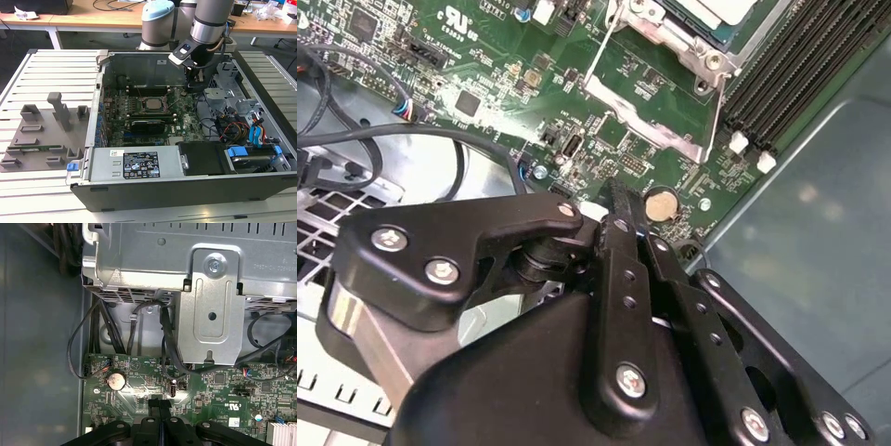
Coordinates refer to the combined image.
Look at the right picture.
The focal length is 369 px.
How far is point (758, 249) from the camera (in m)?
0.195
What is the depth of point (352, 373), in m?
0.177
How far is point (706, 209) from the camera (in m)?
0.228
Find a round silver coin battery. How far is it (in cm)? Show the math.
Location: (661, 203)
Edge pixels: (662, 189), (662, 223)
Size in pixels = 223 - 189 = 34 px
Real size ≈ 2.1 cm
Distance from the camera = focal length · real size / size in pixels = 369 · 2.1 / 34 = 22.8 cm
